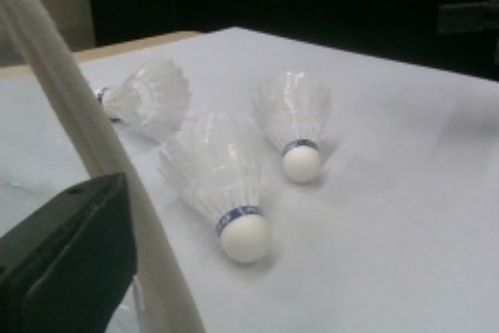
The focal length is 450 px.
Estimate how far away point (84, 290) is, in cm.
7.0
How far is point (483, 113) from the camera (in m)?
0.469
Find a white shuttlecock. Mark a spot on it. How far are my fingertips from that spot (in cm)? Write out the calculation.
Where the fingertips would meet: pixel (332, 192), depth ≈ 11.4 cm
White shuttlecock: pixel (208, 157), depth ≈ 24.6 cm
Ahead = object depth − fingertip depth = 24.6 − 11.4 = 13.2 cm
Right of the fingertips ≈ -5.6 cm
Down from the fingertips ≈ -1.1 cm
Straight-line distance = √(ahead² + right² + down²) = √(13.2² + (-5.6)² + (-1.1)²) = 14.4 cm
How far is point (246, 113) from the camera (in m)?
0.418
